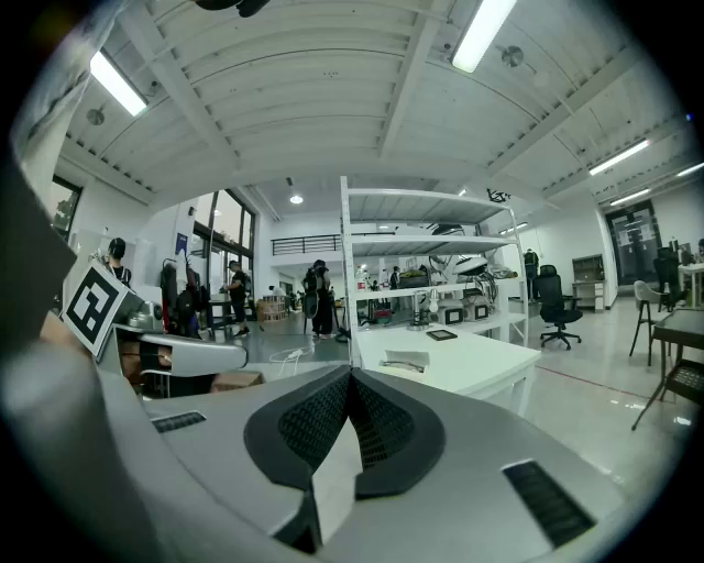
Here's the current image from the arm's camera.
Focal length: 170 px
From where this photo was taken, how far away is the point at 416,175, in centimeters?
I'd estimate 201.5 cm.
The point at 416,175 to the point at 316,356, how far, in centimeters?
It comes to 274.9 cm.
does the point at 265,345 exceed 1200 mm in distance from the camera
yep
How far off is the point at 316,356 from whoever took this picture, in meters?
1.870 m or so.
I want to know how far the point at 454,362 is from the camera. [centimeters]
I'd say 48.1 cm.
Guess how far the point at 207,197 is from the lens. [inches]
Depth: 132.2 in.
